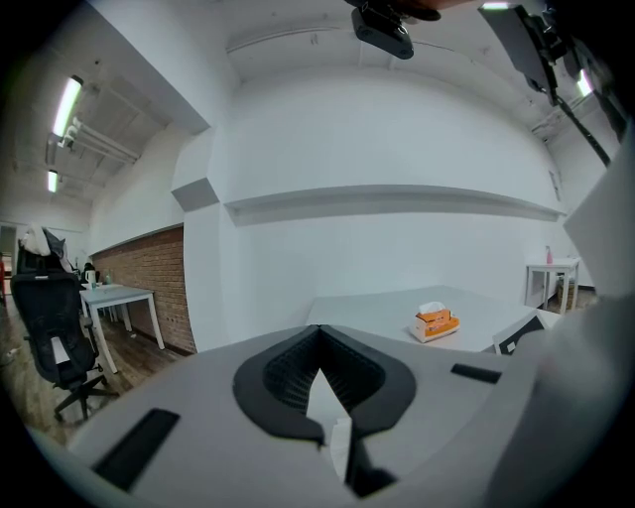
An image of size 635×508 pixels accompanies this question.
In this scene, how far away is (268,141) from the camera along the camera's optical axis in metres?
0.994

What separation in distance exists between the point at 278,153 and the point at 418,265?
136.4 cm

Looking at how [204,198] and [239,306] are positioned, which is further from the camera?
[239,306]

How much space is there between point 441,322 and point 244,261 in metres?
1.267

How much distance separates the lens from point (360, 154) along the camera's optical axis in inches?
36.63

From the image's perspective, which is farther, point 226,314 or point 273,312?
point 273,312

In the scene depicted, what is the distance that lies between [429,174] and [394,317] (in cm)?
103.0

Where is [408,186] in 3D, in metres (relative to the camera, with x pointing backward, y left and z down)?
(-0.917, -0.632, -0.475)

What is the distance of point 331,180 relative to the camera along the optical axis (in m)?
0.940

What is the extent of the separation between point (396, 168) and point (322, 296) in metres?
1.070

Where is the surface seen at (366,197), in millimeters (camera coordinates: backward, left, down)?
(-1082, -366, -424)

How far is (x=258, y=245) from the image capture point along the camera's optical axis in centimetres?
113.8

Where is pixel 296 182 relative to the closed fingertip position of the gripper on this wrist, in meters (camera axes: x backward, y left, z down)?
(-0.851, 0.163, -0.539)

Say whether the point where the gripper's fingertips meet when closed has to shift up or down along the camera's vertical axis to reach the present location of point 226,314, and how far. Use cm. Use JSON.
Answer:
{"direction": "down", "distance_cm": 39.1}

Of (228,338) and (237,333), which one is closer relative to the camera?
(228,338)

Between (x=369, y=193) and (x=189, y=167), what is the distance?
142.9 centimetres

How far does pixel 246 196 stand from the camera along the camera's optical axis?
98.9 cm

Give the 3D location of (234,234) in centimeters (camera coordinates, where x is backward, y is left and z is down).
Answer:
(-113.4, 69.3, -15.2)

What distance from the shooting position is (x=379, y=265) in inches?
41.63

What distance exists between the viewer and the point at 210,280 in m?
0.956

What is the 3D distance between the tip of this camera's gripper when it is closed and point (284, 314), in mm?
1114

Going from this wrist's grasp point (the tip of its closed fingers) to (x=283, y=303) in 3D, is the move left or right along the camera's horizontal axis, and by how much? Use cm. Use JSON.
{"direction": "left", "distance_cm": 28.2}

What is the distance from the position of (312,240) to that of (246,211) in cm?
61.0

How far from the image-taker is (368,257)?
1066 millimetres

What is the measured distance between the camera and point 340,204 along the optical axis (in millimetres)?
1097
